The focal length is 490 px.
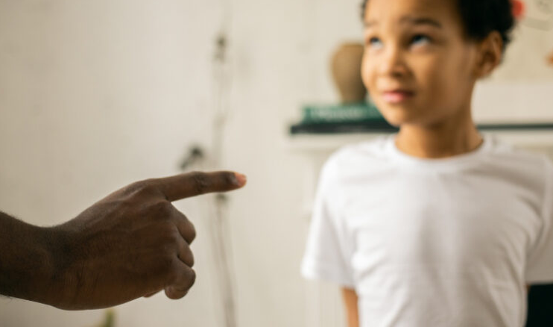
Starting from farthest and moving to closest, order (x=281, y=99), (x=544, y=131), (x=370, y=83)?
(x=281, y=99) > (x=544, y=131) > (x=370, y=83)

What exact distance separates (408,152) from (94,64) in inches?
48.0

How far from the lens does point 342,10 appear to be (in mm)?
1541

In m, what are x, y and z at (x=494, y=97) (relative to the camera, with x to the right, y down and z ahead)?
(0.60, -0.18, 1.36)

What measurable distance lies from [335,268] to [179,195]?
1.52 ft

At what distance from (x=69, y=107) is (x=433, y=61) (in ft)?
4.41

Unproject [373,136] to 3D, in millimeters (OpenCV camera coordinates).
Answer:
(253, -70, 1292)

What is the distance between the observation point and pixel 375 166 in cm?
87

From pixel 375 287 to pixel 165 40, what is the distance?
1.16 m

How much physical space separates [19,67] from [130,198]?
144cm

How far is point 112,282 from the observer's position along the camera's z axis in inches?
17.7

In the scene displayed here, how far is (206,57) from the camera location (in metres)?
1.62

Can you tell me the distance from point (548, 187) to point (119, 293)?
0.73 m

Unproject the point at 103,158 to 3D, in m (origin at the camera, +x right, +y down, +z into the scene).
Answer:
(-0.60, -0.02, 1.67)

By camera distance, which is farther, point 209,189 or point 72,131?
point 72,131

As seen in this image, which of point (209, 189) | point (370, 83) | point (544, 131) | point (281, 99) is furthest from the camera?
point (281, 99)

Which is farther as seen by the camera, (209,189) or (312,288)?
(312,288)

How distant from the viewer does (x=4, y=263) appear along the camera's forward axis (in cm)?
39

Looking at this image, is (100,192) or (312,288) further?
(100,192)

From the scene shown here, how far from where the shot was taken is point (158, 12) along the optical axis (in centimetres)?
163

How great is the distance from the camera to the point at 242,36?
5.28 ft

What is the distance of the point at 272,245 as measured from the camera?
1629 mm

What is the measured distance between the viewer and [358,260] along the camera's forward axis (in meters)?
0.85
